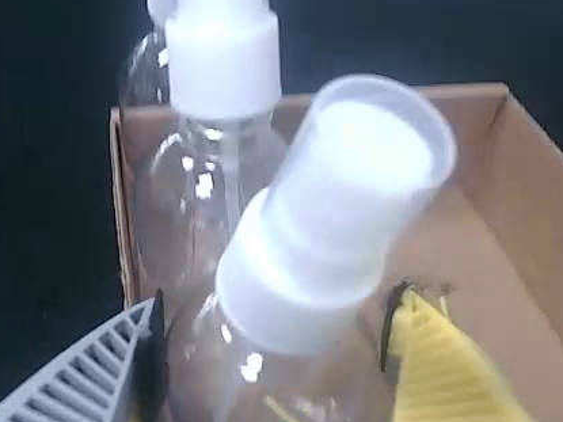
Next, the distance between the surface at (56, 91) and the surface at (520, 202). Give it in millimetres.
Around 215 mm, point to point.

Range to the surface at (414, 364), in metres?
The surface at (414, 364) sits about 0.108 m away.

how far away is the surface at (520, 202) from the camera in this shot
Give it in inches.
The surface at (520, 202) sits about 9.8 in away.

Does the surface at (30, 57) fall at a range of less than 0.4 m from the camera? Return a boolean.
True

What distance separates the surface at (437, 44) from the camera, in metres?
0.371 m or so.

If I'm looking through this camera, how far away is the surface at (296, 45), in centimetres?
Looks like 35.2 cm.

